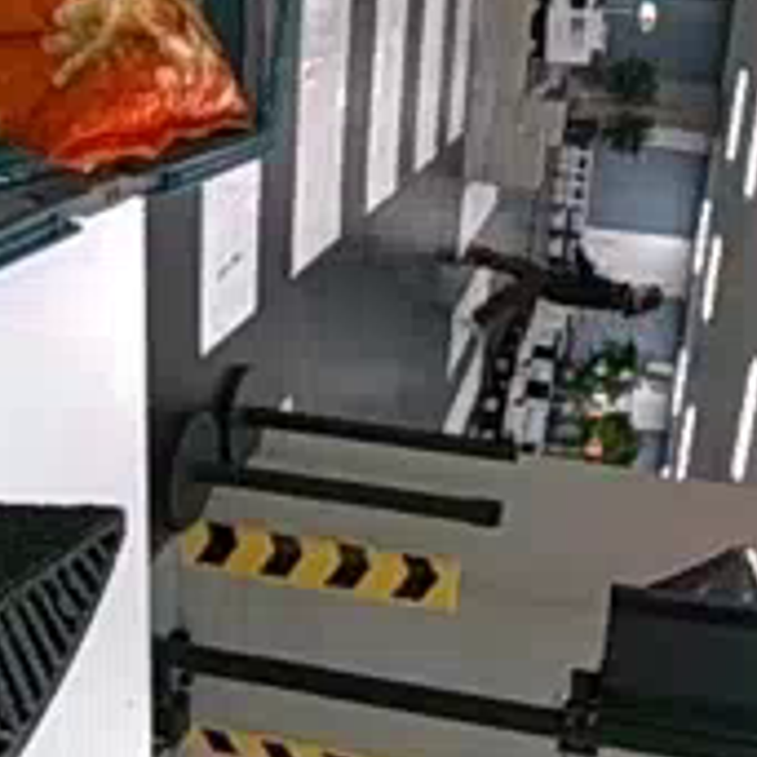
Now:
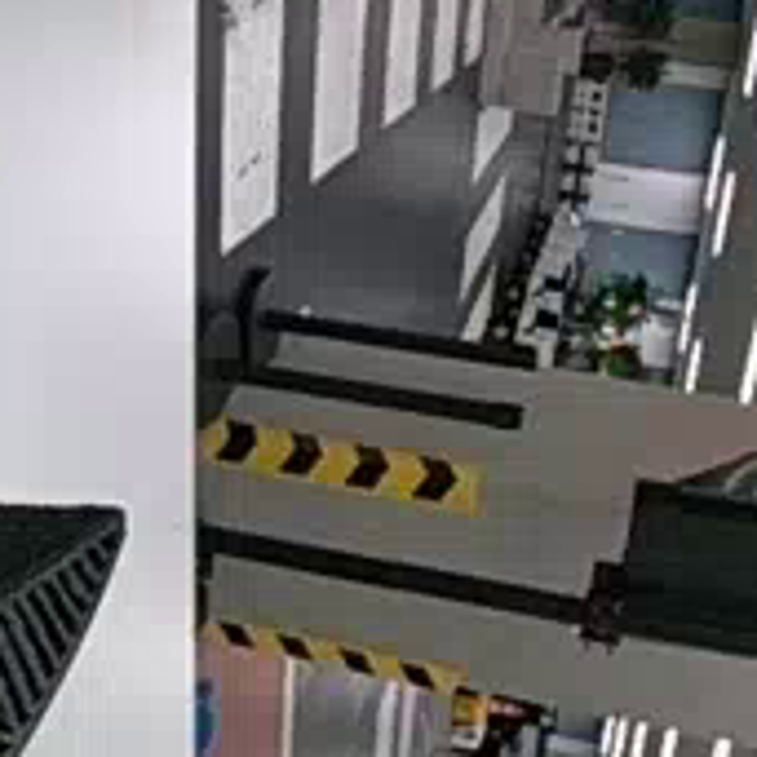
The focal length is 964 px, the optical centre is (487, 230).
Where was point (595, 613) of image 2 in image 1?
[570, 724]
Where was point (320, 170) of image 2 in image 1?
[301, 263]
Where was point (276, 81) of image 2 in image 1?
[255, 181]
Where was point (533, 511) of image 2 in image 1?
[515, 608]
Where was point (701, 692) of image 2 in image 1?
out of view
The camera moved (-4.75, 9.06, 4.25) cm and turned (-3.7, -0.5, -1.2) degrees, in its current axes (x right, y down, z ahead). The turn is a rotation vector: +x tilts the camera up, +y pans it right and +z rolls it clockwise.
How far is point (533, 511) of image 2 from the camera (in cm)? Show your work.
Match in image 1: (515, 608)
Lens distortion: small
Without the rotation = (515, 608) rotated by (3.7, 0.5, 1.2) degrees = (516, 539)
Parallax in y = 539 - 511 = 28 px
Pixels from centre = 539 - 230 = 309 px
Depth = (focal length * move down - pixels from centre * move ahead) / parallax = (964 * 9.06 - 309 * 4.25) / 28 = (8733.84 - 1313.25) / 28 = 7420.59 / 28 = 265.0 cm
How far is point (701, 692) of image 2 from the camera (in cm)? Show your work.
Match in image 1: out of view, so can't triangulate
Depth ~ 267.3 cm
